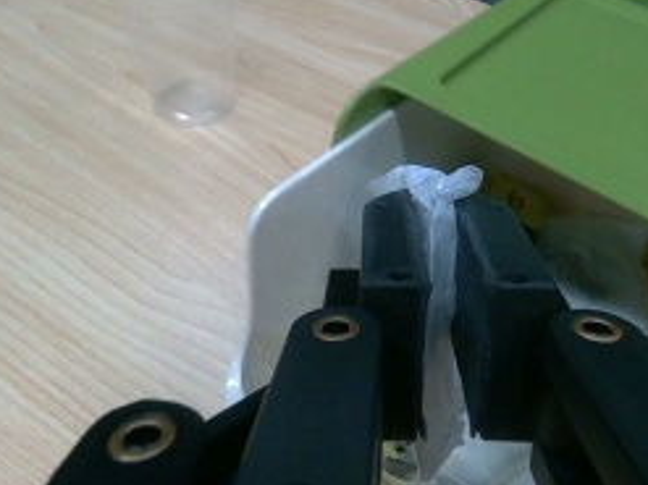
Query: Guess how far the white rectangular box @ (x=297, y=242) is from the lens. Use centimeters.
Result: 15.4 cm
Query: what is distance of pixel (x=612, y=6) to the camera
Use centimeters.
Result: 19.7 cm
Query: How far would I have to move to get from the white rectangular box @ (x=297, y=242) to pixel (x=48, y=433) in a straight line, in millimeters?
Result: 137 mm
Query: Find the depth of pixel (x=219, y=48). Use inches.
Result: 12.2 in
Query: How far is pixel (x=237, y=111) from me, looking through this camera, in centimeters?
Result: 35.2 cm
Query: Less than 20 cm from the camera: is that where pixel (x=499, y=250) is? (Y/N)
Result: Y
